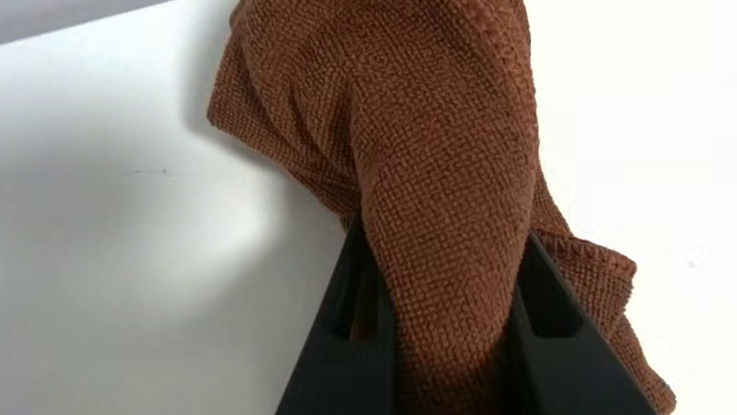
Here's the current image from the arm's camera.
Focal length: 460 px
For the spot at pixel (124, 83) versus the cloth near (438, 168), the deeper object is the spot at pixel (124, 83).
The estimated depth of the spot at pixel (478, 138) from the camera is 8.0 cm.
Seen from the camera, the spot at pixel (674, 129) lies at a depth of 15.7 cm.
A straight line from the spot at pixel (380, 40) to the cloth near (438, 168) would be 3.1 cm long.
From the viewpoint of this photo, the spot at pixel (337, 370) is 6.9 cm away.
The z-distance from the camera to the spot at pixel (380, 40) is 9.2 cm.
The distance from the camera to the spot at pixel (47, 300) is 12.9 cm.
From the viewpoint of this photo, the spot at pixel (417, 67) is 8.7 cm away.
